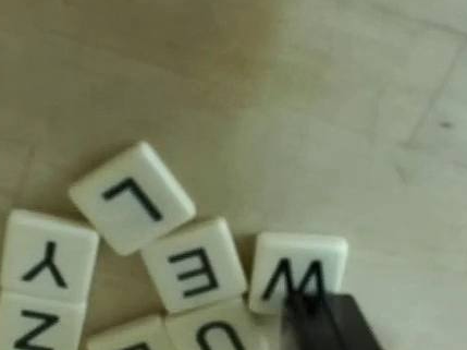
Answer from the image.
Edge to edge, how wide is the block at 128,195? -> roughly 1.9 centimeters
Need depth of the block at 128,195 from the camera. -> roughly 15.9 centimeters
